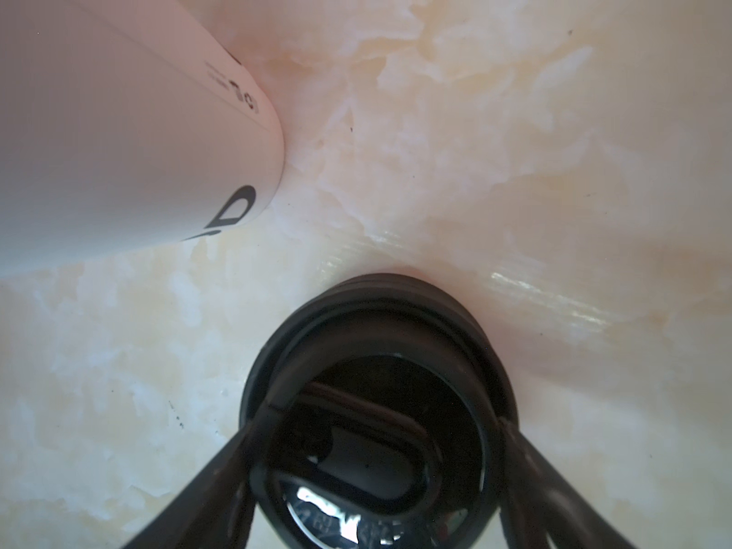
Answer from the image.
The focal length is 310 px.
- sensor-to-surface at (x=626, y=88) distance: 3.7 inches
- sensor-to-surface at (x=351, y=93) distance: 4.5 inches
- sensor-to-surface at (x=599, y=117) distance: 3.8 inches
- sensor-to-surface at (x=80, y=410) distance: 7.0 inches
